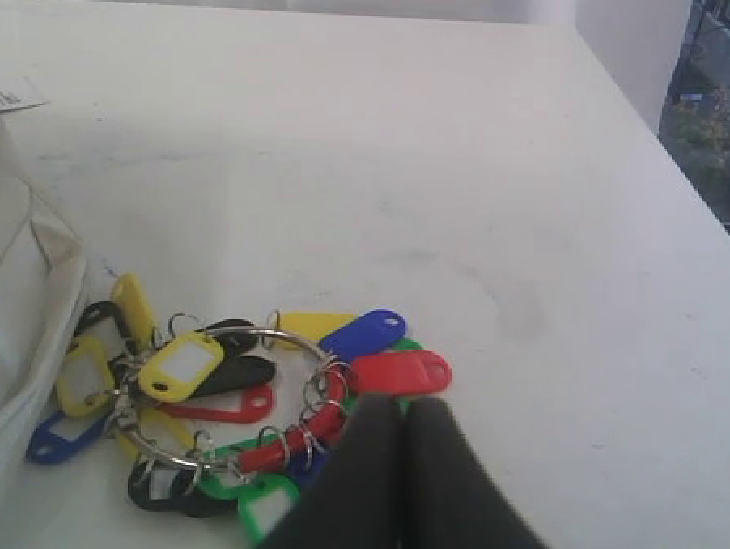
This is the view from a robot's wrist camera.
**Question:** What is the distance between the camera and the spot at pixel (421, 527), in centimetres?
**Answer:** approx. 8.4 cm

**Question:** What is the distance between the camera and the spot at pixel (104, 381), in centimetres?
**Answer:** approx. 34.1 cm

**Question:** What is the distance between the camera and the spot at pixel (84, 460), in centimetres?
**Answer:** approx. 31.8 cm

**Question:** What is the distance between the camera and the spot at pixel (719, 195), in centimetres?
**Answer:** approx. 228.1 cm

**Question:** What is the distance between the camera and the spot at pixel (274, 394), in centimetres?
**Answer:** approx. 34.4 cm

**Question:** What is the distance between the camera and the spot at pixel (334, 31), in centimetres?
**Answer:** approx. 71.6 cm

